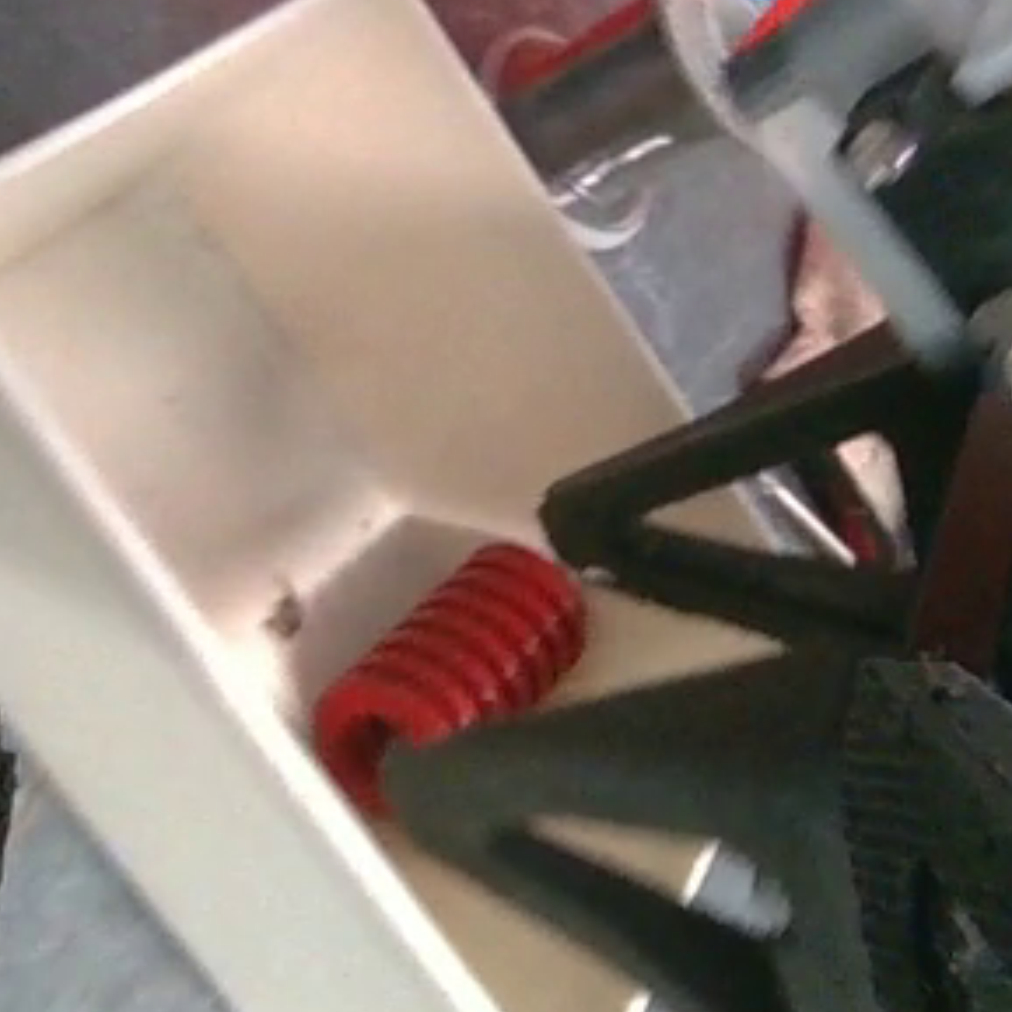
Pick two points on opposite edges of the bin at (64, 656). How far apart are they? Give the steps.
Real span ≈ 12.4 cm
Edge pixels: (58, 791), (675, 383)
Span in the image = √((675 - 58)² + (791 - 383)²) = 740 px
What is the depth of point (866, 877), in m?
0.082
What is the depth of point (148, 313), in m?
0.256
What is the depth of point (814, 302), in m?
0.421
